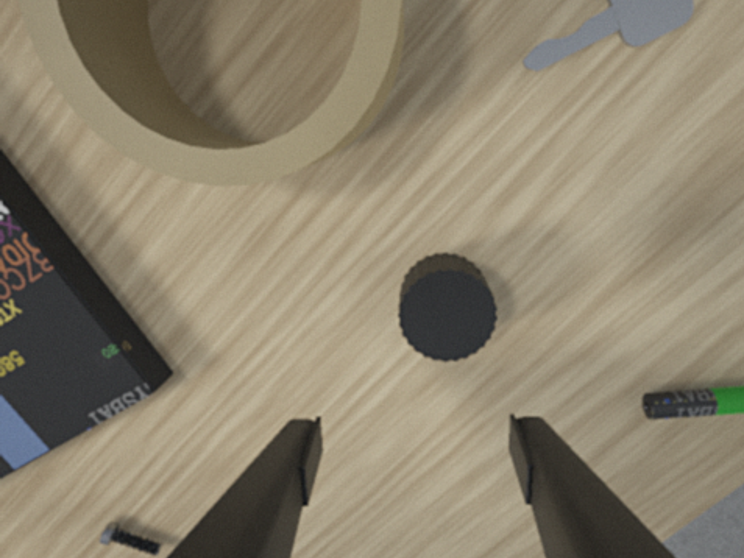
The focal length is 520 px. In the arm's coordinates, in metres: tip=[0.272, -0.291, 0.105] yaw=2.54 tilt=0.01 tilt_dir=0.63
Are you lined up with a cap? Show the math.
Cap: at (446, 307)
Where the gripper would land: (414, 337)
Offset right in the picture ~ 0.011 m
Offset up in the picture ~ 0.012 m
Picture right, in the arm's axes = (cos(yaw), sin(yaw)) = (cos(2.54), sin(2.54)) = (-0.824, 0.566)
Picture up, in the arm's axes = (-sin(yaw), cos(yaw)) = (-0.566, -0.824)
Move = offset right * picture right + offset up * picture up = 0.011 * (-0.824, 0.566) + 0.012 * (-0.566, -0.824) = (-0.016, -0.004) m
Goal = tip + move = (0.272, -0.291) + (-0.016, -0.004) = (0.256, -0.295) m
Distance to move = sqrt((-0.016)**2 + (-0.004)**2) = 0.016 m
Lined up (within 0.02 m)? 0.016 < 0.02, so yes
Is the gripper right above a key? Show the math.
Key: at (624, 16)
Where the gripper would land: (414, 337)
Offset right in the picture ~ 0.070 m
Offset up in the picture ~ 0.103 m
Picture right, in the arm's axes = (cos(yaw), sin(yaw)) = (cos(2.54), sin(2.54)) = (-0.824, 0.566)
Picture up, in the arm's axes = (-sin(yaw), cos(yaw)) = (-0.566, -0.824)
Move = offset right * picture right + offset up * picture up = 0.070 * (-0.824, 0.566) + 0.103 * (-0.566, -0.824) = (-0.116, -0.045) m
Goal = tip + move = (0.272, -0.291) + (-0.116, -0.045) = (0.156, -0.336) m
Distance to move = sqrt((-0.116)**2 + (-0.045)**2) = 0.124 m
Lined up (within 0.02 m)? 0.124 >= 0.02, so no
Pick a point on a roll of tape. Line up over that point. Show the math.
Roll of tape: at (152, 116)
Where the gripper would land: (414, 337)
Offset right in the picture ~ -0.074 m
Offset up in the picture ~ 0.076 m
Picture right, in the arm's axes = (cos(yaw), sin(yaw)) = (cos(2.54), sin(2.54)) = (-0.824, 0.566)
Picture up, in the arm's axes = (-sin(yaw), cos(yaw)) = (-0.566, -0.824)
Move = offset right * picture right + offset up * picture up = -0.074 * (-0.824, 0.566) + 0.076 * (-0.566, -0.824) = (0.018, -0.105) m
Goal = tip + move = (0.272, -0.291) + (0.018, -0.105) = (0.290, -0.396) m
Distance to move = sqrt(0.018**2 + (-0.105)**2) = 0.107 m
Lined up before moving (within 0.02 m)? 0.107 >= 0.02, so no
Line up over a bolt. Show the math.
Bolt: at (128, 540)
Where the gripper would land: (414, 337)
Offset right in the picture ~ -0.127 m
Offset up in the picture ~ -0.102 m
Picture right, in the arm's axes = (cos(yaw), sin(yaw)) = (cos(2.54), sin(2.54)) = (-0.824, 0.566)
Picture up, in the arm's axes = (-sin(yaw), cos(yaw)) = (-0.566, -0.824)
Move = offset right * picture right + offset up * picture up = -0.127 * (-0.824, 0.566) + (-0.102) * (-0.566, -0.824) = (0.162, 0.012) m
Goal = tip + move = (0.272, -0.291) + (0.162, 0.012) = (0.434, -0.279) m
Distance to move = sqrt(0.162**2 + 0.012**2) = 0.162 m
Lined up before moving (within 0.02 m)? 0.162 >= 0.02, so no
